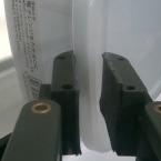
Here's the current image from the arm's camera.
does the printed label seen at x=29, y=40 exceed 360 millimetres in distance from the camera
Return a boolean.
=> false
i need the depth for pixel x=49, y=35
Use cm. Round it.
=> Maybe 14 centimetres.
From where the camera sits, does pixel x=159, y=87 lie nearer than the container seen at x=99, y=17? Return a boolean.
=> false
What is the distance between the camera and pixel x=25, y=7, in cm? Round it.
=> I'd say 15 centimetres.
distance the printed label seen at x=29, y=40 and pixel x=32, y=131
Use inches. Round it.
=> It comes to 4 inches.
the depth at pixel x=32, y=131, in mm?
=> Approximately 63 millimetres.
